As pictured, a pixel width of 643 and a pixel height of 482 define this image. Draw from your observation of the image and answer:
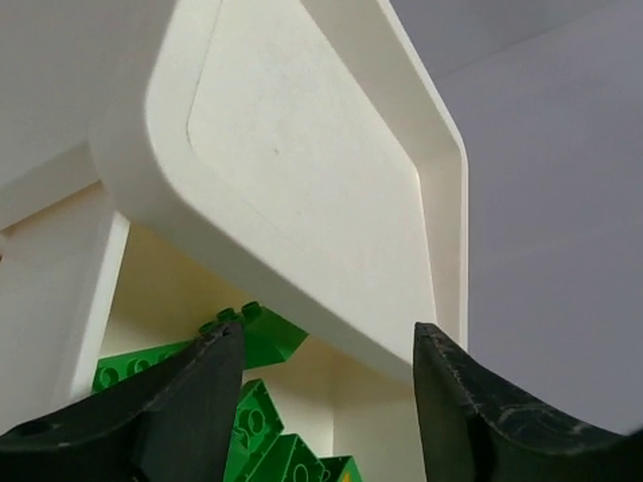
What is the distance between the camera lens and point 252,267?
0.17m

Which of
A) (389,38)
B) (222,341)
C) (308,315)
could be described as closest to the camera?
(222,341)

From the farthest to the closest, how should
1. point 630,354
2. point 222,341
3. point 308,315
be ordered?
point 630,354
point 308,315
point 222,341

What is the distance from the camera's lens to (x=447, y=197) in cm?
39.1

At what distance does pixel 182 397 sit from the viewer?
94 millimetres

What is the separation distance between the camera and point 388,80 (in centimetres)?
34.2

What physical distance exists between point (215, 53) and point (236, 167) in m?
0.05

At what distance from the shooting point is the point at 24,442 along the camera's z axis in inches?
2.53

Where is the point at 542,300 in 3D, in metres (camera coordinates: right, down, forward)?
(0.275, 0.074, 0.640)

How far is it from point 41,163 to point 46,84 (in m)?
0.04

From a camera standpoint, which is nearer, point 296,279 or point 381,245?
point 296,279

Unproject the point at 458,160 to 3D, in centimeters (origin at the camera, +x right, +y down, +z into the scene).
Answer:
(10.3, -6.0, 39.9)

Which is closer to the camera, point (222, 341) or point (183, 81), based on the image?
point (222, 341)

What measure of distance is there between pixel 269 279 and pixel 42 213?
8.4cm

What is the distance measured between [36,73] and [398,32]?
0.20 m

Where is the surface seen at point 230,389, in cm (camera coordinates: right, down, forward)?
(-2.3, 3.7, 13.1)

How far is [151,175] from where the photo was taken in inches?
5.73

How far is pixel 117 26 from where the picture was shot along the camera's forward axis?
178mm

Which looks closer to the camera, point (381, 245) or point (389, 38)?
point (381, 245)

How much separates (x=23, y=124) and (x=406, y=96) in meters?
0.24

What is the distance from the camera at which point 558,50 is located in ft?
2.04

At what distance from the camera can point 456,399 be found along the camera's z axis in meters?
0.09

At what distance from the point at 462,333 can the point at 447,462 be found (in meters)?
0.26
